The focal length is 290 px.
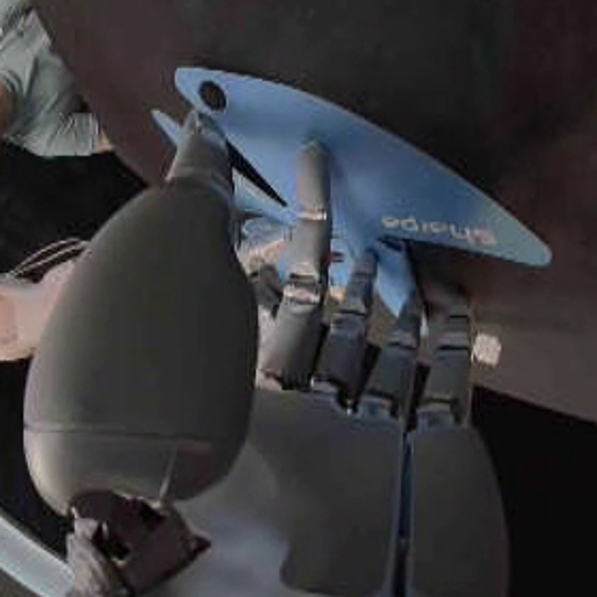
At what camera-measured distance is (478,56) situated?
2.45 inches

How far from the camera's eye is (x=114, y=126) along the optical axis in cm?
29.9

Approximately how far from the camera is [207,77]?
0.122m

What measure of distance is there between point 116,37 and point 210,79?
0.289 ft

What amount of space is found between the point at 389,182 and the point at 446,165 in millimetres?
29

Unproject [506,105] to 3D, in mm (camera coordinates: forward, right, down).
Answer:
(69, 66, -42)

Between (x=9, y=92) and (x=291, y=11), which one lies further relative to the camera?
(x=9, y=92)

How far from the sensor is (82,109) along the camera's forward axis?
1.847ft

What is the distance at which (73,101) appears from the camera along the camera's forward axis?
0.532 meters

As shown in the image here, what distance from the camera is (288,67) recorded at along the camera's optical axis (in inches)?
3.90

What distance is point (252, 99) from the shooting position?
123 mm

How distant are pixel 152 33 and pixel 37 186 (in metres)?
1.349

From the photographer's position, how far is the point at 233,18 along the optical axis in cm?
8.8

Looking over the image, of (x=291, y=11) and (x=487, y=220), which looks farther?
(x=487, y=220)

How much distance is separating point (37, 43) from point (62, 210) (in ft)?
2.515

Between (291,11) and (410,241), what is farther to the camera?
(410,241)

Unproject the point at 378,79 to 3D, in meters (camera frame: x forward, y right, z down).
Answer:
(0.086, 0.030, -0.058)

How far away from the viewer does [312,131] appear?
0.405 ft

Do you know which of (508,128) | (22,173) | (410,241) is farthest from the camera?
(22,173)

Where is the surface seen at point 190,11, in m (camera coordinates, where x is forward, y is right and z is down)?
(0.093, -0.044, -0.098)

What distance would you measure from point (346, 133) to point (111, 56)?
186 millimetres

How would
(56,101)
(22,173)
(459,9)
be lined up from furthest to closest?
(22,173)
(56,101)
(459,9)
